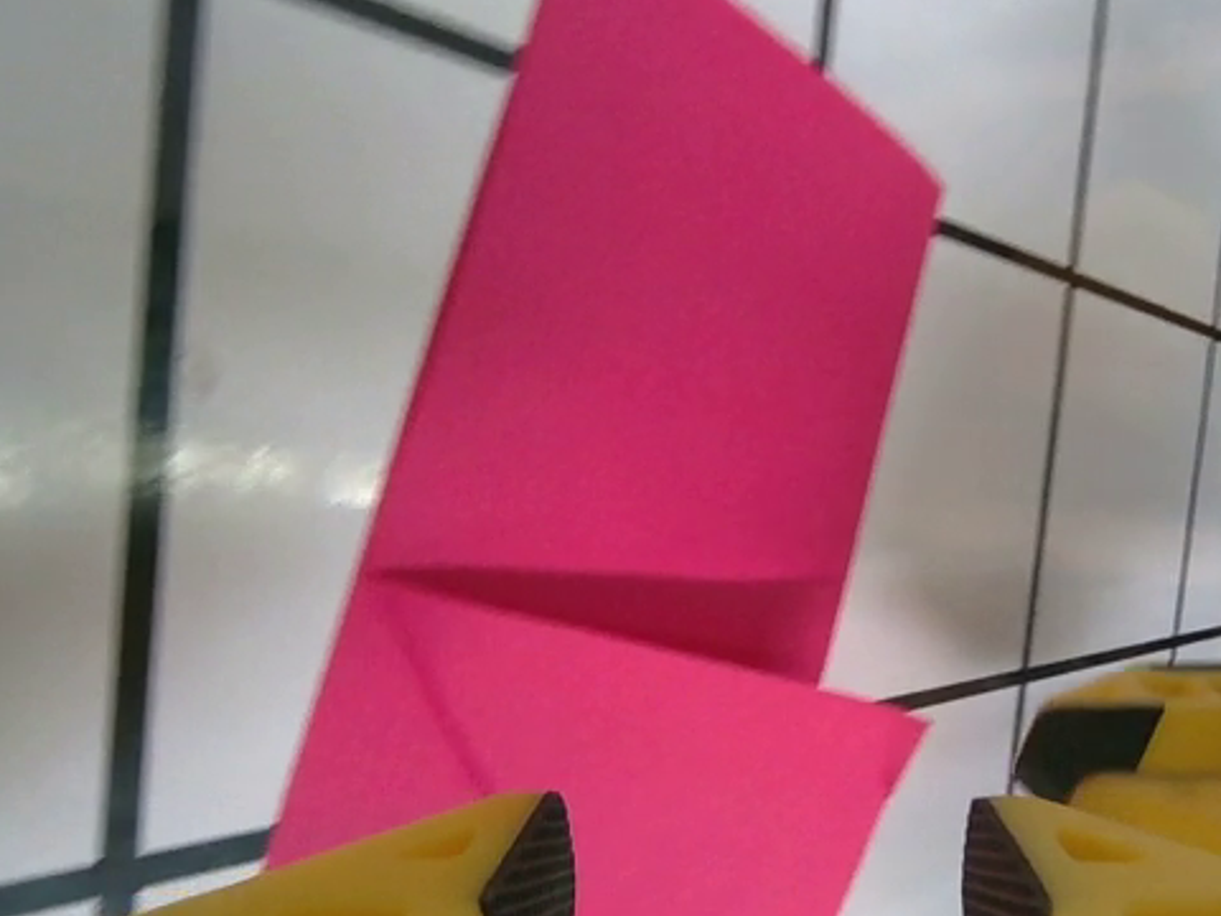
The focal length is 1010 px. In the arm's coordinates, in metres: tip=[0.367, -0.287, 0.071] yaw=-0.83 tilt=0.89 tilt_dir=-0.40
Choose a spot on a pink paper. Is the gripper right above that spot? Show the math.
Pink paper: at (619, 517)
Spot straight below the gripper: (431, 691)
Offset right in the image ~ 0.032 m
Offset up in the image ~ 0.020 m
Image right, in the arm's axes = (cos(yaw), sin(yaw)) = (cos(-0.83), sin(-0.83)) = (0.675, -0.738)
Image up, in the arm's axes = (-sin(yaw), cos(yaw)) = (0.738, 0.675)
Move = offset right * image right + offset up * image up = 0.032 * (0.675, -0.738) + 0.020 * (0.738, 0.675) = (0.036, -0.010) m
Target = tip + move = (0.367, -0.287) + (0.036, -0.010) = (0.403, -0.297) m
Distance to move = sqrt(0.036**2 + (-0.010)**2) = 0.037 m
Lined up (within 0.02 m)? 0.037 >= 0.02, so no
